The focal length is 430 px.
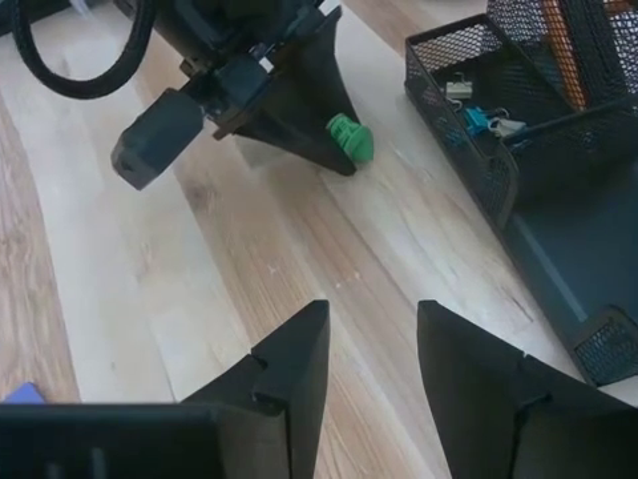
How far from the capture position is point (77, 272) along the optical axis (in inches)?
10.06

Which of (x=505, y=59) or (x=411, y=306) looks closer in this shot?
(x=411, y=306)

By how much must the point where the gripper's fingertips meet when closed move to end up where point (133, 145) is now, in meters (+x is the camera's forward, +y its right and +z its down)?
(0.066, -0.088, -0.057)

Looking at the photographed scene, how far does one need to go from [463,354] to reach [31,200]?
1.018ft

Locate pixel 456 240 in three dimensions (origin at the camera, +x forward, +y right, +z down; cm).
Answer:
(22.4, 7.2, 0.0)

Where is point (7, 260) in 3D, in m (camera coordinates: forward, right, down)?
(0.269, -0.192, 0.013)

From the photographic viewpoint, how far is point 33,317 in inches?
9.63

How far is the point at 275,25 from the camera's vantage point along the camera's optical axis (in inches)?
8.08

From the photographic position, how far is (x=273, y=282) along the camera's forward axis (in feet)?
0.754

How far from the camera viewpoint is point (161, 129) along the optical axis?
0.177 m

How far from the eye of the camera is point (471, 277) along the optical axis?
0.697 ft

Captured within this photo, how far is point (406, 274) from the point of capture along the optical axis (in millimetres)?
219

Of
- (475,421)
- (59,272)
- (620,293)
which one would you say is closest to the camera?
(475,421)

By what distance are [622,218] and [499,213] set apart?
6.5 cm

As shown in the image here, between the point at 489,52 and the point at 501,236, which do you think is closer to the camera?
the point at 501,236

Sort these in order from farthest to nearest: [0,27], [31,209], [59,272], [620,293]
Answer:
[0,27] → [31,209] → [59,272] → [620,293]

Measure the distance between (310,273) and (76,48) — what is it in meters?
0.311

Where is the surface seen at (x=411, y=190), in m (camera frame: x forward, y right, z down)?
(0.244, 0.053, -0.028)

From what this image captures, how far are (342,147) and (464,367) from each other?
19.3cm

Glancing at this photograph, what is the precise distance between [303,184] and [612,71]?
16.9 cm

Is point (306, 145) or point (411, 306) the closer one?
point (411, 306)

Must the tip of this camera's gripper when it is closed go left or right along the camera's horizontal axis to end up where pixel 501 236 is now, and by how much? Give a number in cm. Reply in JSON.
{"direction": "right", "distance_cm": 7.8}

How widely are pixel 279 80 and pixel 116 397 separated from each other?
0.587 feet

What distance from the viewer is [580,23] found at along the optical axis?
0.204 metres

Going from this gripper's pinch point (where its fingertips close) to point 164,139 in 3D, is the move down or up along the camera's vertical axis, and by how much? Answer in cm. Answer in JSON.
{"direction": "up", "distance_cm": 6.0}

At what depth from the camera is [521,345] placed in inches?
7.55

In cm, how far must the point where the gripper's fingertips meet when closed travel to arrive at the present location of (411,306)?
10.7
